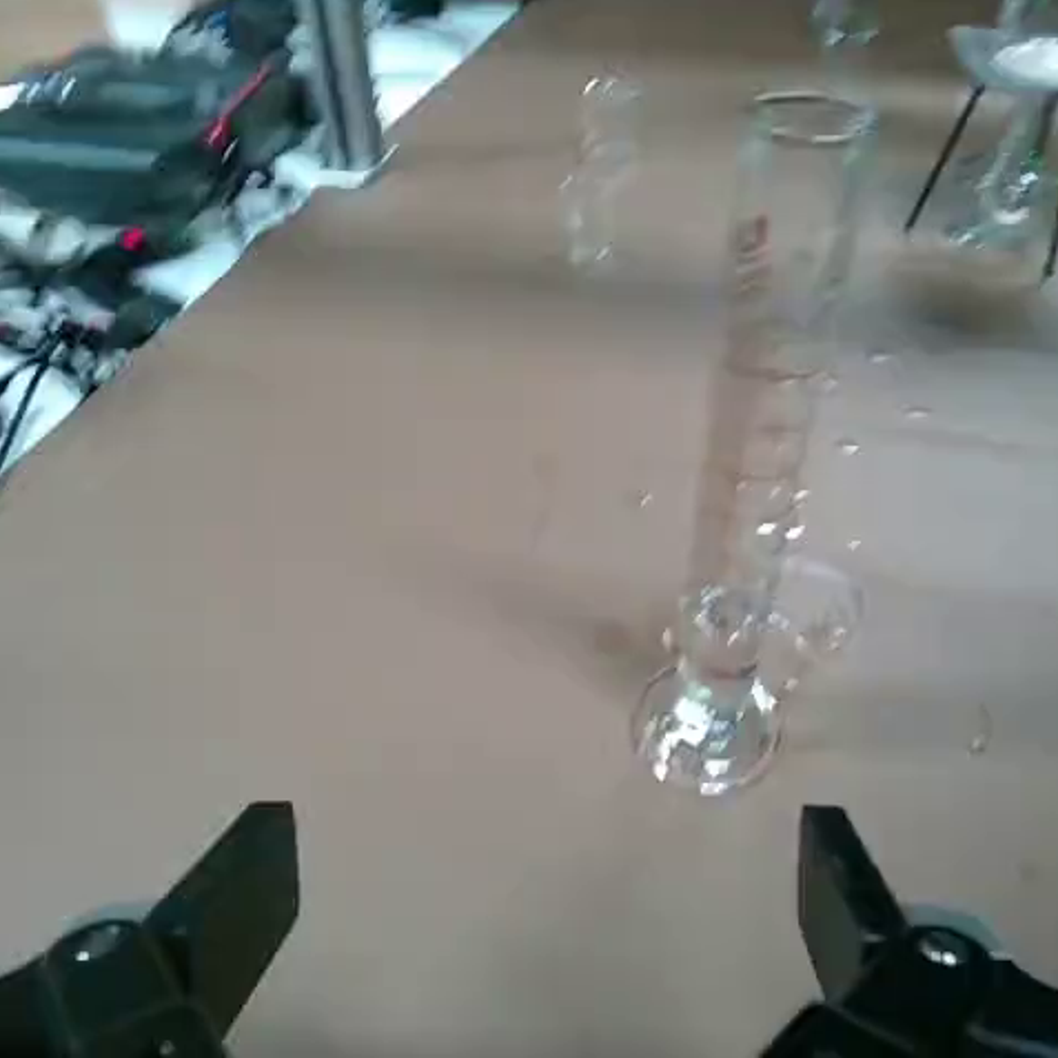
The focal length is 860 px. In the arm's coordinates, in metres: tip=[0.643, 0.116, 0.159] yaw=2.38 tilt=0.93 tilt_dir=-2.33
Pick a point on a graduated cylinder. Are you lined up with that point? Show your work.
Graduated cylinder: at (784, 329)
Spot straight below the gripper: below the picture
Offset right in the picture ~ 0.054 m
Offset up in the picture ~ 0.120 m
Picture right, in the arm's axes = (cos(yaw), sin(yaw)) = (cos(2.38), sin(2.38)) = (-0.724, 0.690)
Picture up, in the arm's axes = (-sin(yaw), cos(yaw)) = (-0.690, -0.724)
Move = offset right * picture right + offset up * picture up = 0.054 * (-0.724, 0.690) + 0.120 * (-0.690, -0.724) = (-0.122, -0.050) m
Target = tip + move = (0.643, 0.116) + (-0.122, -0.050) = (0.521, 0.066) m
Distance to move = sqrt((-0.122)**2 + (-0.050)**2) = 0.132 m
Lined up (within 0.02 m)? 0.132 >= 0.02, so no
